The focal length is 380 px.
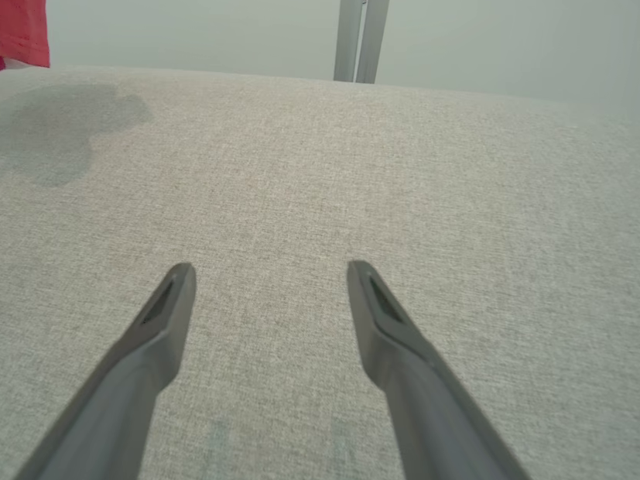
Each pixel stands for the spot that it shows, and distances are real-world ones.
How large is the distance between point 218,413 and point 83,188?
18.0cm

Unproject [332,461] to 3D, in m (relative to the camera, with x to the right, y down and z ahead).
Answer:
(0.005, 0.085, 0.148)

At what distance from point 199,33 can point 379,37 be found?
32.1 centimetres

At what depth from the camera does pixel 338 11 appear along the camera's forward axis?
640 millimetres

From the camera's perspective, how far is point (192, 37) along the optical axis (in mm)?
678

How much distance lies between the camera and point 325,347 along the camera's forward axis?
0.177 metres

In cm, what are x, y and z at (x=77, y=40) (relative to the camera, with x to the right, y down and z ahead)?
(-47.9, -40.1, 68.9)

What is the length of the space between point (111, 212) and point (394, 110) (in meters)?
0.254

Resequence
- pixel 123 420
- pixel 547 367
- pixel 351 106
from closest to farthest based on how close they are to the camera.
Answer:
pixel 123 420, pixel 547 367, pixel 351 106

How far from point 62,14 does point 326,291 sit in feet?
2.693

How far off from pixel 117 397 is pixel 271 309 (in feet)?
0.413

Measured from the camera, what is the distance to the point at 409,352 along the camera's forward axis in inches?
3.18

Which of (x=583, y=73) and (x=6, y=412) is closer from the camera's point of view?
(x=6, y=412)

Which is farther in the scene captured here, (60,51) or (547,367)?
(60,51)

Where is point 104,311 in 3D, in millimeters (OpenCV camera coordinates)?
(-108, 36, 178)

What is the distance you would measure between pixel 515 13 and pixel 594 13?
0.365ft

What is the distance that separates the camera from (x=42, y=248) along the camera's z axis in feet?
0.657

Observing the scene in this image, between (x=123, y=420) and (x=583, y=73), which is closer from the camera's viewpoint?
(x=123, y=420)

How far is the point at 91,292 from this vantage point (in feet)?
0.604

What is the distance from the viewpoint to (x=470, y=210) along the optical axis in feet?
0.823

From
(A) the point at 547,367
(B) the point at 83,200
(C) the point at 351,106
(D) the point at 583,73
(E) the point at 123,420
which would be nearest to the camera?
(E) the point at 123,420

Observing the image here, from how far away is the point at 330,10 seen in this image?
64.0 cm

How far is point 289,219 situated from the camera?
0.758ft
